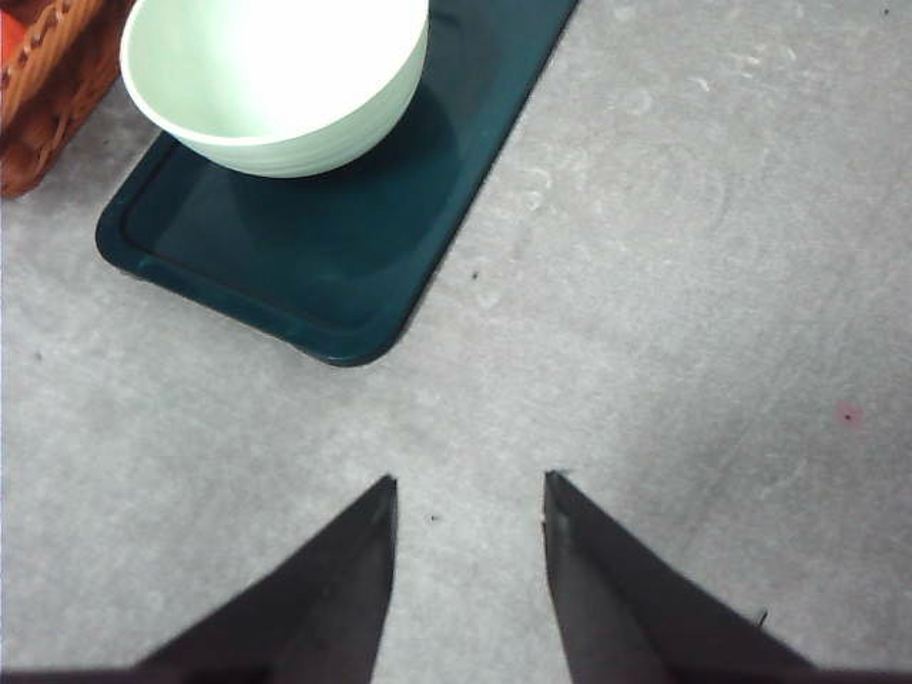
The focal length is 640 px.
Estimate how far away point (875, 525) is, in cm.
23.4
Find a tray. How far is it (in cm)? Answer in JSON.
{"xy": [324, 260], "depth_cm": 29.5}
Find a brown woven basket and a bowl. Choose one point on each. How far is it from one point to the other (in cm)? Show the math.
Brown woven basket: at (64, 67), depth ≈ 31.5 cm
Bowl: at (280, 89), depth ≈ 32.6 cm
Gap across the image ≈ 10.3 cm
Depth gap = 32.6 − 31.5 = 1.1 cm
Distance = √(gap across the image² + depth gap²) = √(10.3² + 1.1²) = 10.4 cm
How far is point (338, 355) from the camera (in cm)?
27.2
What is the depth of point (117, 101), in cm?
35.1
